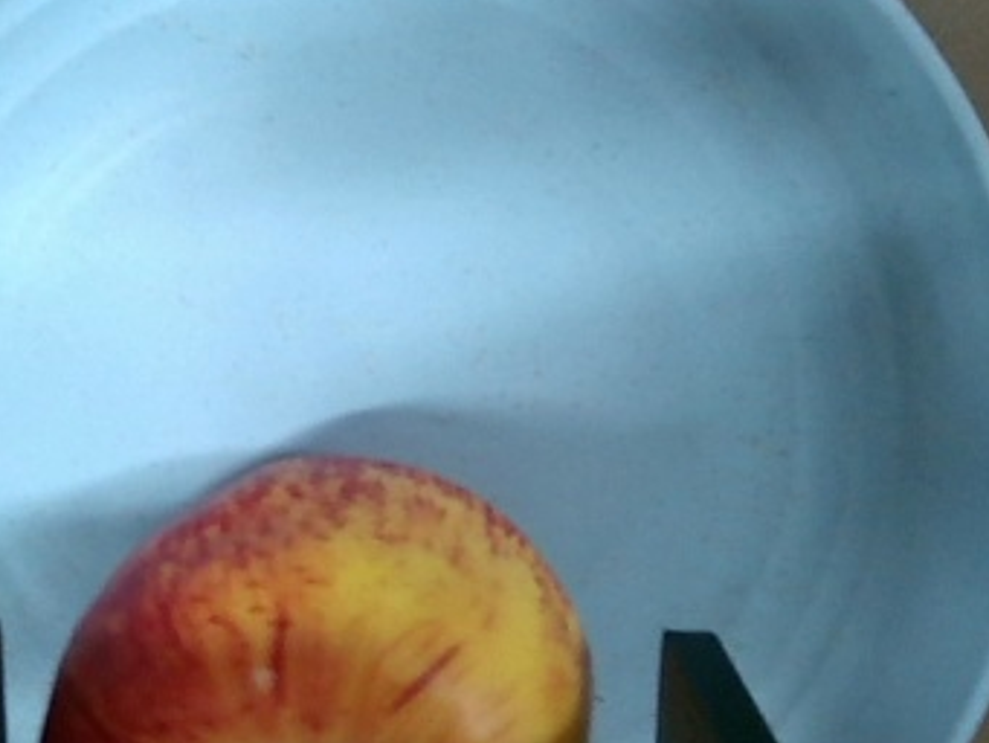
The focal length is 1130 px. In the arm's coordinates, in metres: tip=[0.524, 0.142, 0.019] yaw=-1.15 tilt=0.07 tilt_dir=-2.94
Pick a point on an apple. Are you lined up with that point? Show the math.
Apple: at (314, 712)
Where the gripper would land: (333, 696)
Error right in the image ≈ 0.002 m
Error up in the image ≈ 0.020 m
Image right, in the arm's axes = (cos(yaw), sin(yaw)) = (cos(-1.15), sin(-1.15)) = (0.408, -0.913)
Image up, in the arm's axes = (-sin(yaw), cos(yaw)) = (0.913, 0.408)
Move = error right * image right + error up * image up = 0.002 * (0.408, -0.913) + 0.020 * (0.913, 0.408) = (0.019, 0.006) m
Goal = tip + move = (0.524, 0.142) + (0.019, 0.006) = (0.543, 0.148) m
Distance to move = sqrt(0.019^2 + 0.006^2) = 0.01992 m
Lined up (within 0.02 m)? 0.01992 < 0.02, so yes
